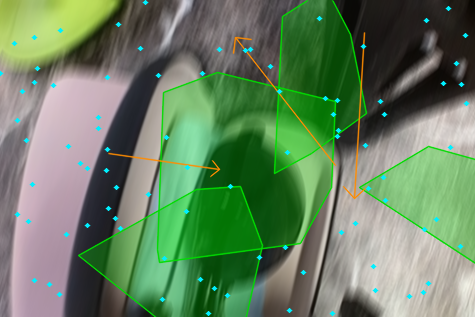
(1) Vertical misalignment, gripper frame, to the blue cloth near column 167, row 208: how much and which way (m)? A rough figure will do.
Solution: up 0.03 m
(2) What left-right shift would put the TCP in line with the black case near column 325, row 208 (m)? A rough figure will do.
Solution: right 0.03 m
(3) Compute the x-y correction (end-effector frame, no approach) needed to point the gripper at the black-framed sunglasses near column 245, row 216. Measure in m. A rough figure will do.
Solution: left 0.00 m, then up 0.02 m
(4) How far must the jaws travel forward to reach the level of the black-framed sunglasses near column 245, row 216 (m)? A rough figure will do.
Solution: 0.03 m
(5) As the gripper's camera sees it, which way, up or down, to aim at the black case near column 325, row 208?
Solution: up
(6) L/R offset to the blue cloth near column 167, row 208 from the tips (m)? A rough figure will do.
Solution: left 0.03 m
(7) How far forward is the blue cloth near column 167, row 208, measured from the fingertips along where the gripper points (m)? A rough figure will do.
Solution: 0.02 m
